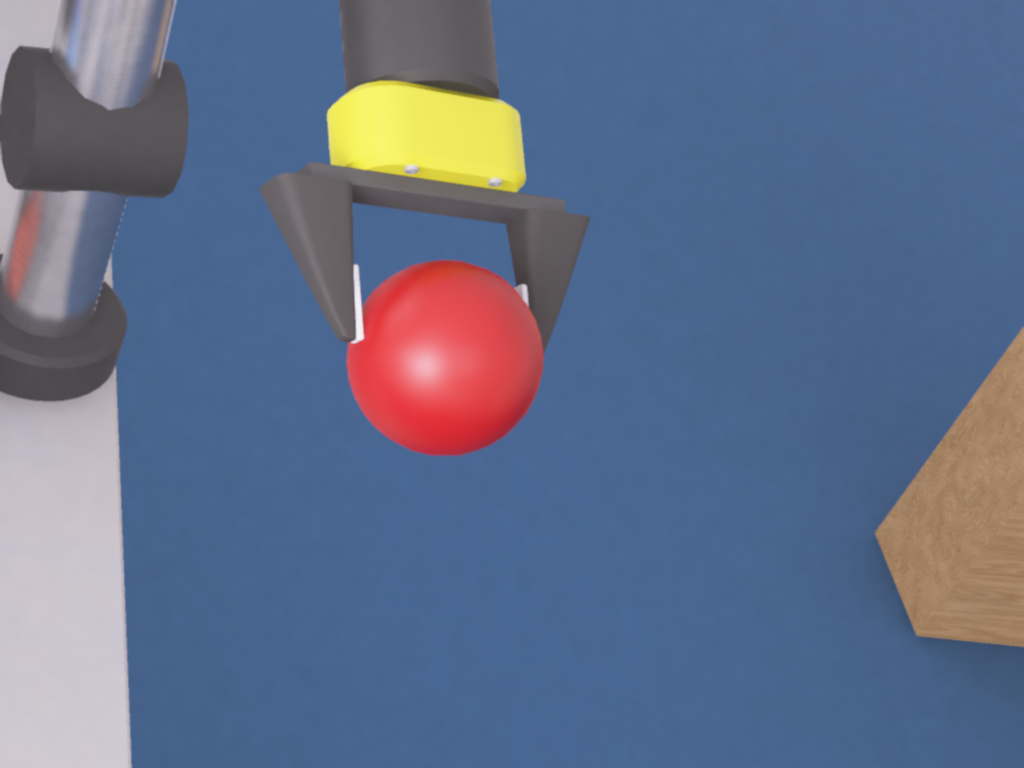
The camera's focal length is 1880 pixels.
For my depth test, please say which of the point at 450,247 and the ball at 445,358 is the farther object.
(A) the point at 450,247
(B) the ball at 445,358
(A) the point at 450,247
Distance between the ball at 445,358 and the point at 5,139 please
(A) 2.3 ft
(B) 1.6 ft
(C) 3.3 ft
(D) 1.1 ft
(B) 1.6 ft
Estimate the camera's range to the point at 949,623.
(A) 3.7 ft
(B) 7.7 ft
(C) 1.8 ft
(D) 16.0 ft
(B) 7.7 ft
